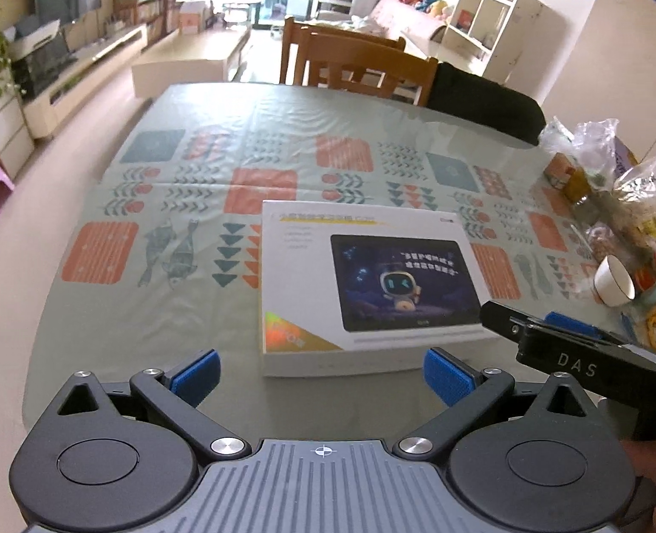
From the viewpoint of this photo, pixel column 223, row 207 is 42 cm away.
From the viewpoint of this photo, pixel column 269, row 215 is 33 cm away.
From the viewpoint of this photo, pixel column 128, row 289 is 33 cm away.
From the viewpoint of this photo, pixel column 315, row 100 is 66 cm away.
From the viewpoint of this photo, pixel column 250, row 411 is 28 cm away.
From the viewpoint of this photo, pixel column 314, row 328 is 27 cm away.
